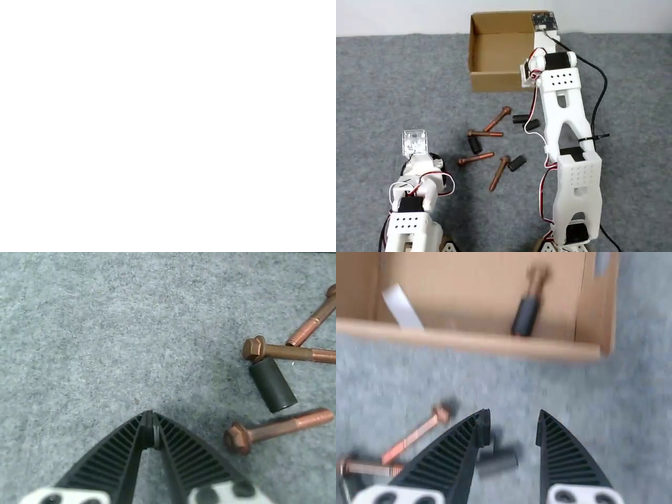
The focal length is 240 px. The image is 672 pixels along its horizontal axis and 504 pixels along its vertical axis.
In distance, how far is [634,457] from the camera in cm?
20.9

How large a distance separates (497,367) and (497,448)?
7.2 cm

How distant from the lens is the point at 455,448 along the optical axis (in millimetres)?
97

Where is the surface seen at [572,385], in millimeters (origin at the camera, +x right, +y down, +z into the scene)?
(57, 7, 211)

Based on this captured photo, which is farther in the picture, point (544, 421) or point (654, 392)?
point (654, 392)

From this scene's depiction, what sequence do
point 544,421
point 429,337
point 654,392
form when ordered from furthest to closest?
point 654,392, point 429,337, point 544,421

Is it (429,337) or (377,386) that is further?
(377,386)

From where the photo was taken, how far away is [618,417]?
0.210 metres

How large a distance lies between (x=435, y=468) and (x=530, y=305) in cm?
15.5

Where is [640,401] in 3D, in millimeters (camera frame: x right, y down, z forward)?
(116, 21, 209)

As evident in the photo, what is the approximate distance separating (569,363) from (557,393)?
0.093 feet

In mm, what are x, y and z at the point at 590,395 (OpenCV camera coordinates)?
(72, 15, 211)

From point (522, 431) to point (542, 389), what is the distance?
4.2cm

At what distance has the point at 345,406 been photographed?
215mm

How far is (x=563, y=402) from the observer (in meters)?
0.211

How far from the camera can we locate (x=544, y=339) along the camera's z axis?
8.33 inches

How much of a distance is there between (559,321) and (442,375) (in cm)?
11.6

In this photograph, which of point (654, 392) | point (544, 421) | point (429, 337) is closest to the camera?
point (544, 421)

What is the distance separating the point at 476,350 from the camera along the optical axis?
20.0cm

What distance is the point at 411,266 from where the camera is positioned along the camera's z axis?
8.51 inches

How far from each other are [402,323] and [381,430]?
0.323 feet

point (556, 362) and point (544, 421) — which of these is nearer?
point (544, 421)

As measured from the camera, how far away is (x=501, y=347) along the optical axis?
153 millimetres
